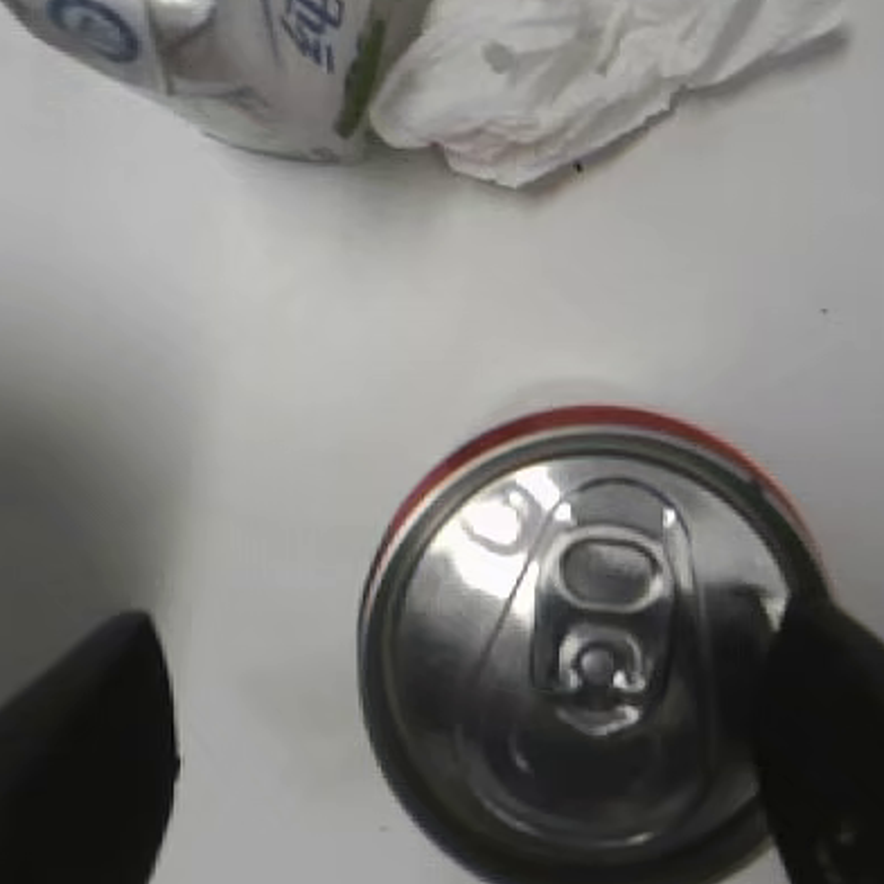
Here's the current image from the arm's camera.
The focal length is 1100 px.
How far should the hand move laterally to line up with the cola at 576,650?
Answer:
1.1 centimeters right
